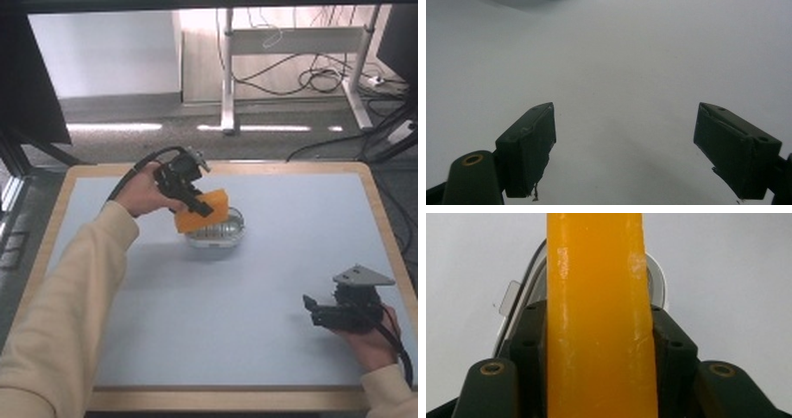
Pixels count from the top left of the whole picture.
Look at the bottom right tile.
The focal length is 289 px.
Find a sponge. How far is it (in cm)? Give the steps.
Location: (598, 338)
Edges: (547, 339), (651, 335)
Span in the image = sqrt((651 - 547)^2 + (339 - 335)^2) = 104 px
True span ≈ 3.2 cm
Distance = focal length * true span / span in the image = 289 * 3.2 / 104 = 8.9 cm
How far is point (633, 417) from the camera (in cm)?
8.1
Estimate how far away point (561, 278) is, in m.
0.089
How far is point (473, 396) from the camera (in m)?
0.067
